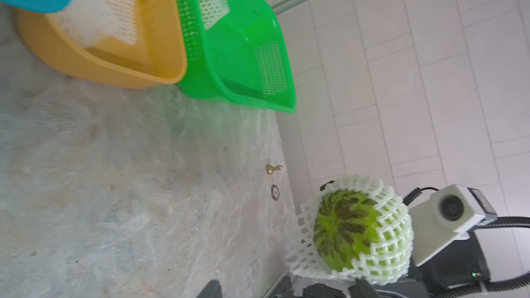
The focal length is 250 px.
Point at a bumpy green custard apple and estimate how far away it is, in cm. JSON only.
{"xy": [346, 219], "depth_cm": 18.7}
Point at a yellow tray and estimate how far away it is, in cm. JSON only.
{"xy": [150, 63], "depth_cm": 34.6}
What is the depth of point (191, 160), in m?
0.40
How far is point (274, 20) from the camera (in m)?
0.64
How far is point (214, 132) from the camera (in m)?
0.47
